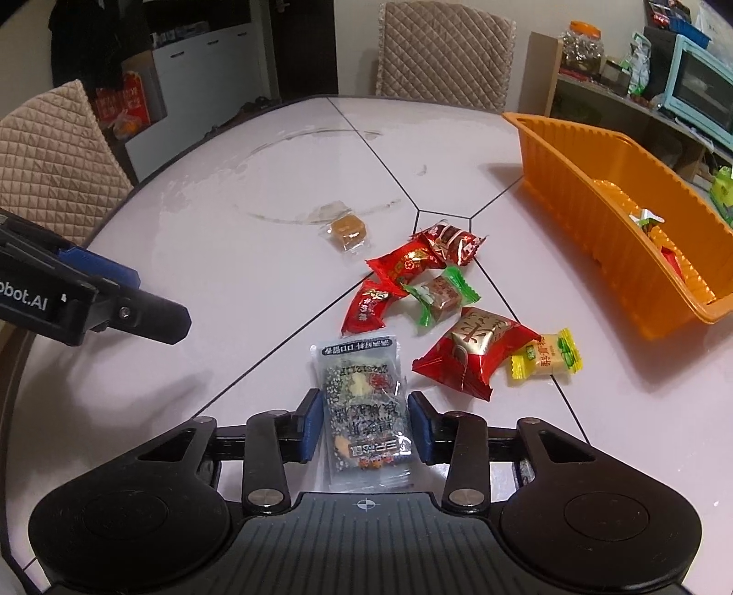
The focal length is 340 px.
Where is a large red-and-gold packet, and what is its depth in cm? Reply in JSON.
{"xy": [477, 353], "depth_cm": 15.4}
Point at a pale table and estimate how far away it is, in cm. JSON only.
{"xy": [229, 284], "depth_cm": 23.5}
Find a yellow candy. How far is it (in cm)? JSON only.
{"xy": [548, 359], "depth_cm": 17.4}
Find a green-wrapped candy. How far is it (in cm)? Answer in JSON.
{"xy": [440, 298], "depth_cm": 20.0}
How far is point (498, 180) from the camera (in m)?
0.322
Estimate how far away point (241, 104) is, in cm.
233.5
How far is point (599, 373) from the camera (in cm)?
18.2
